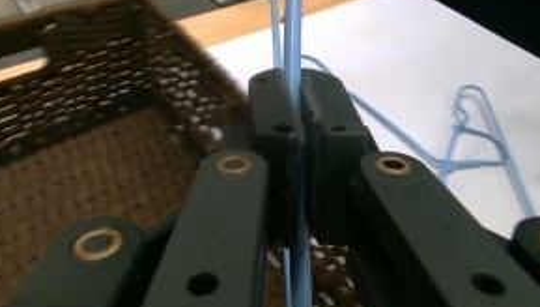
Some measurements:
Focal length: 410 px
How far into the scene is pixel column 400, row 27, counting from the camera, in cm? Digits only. 60.4
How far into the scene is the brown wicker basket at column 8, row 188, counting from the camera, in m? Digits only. 0.319
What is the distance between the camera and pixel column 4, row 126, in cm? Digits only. 33.1
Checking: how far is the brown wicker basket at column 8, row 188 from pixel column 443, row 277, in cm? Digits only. 35.3
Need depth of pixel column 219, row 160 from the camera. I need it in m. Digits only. 0.082
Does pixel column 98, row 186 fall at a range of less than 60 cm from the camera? Yes
